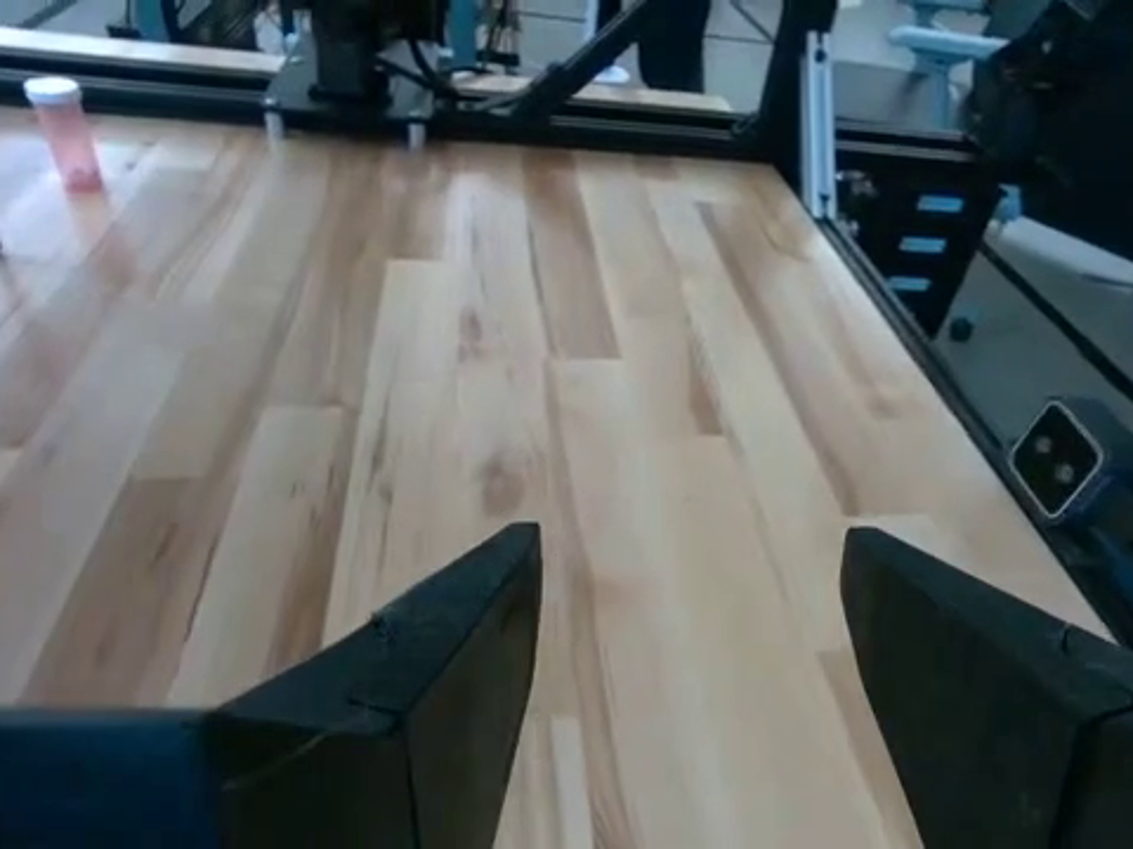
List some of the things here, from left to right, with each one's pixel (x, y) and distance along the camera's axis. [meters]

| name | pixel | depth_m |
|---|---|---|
| pink plastic cup | [57, 102] | 0.452 |
| black metal stand | [293, 93] | 0.594 |

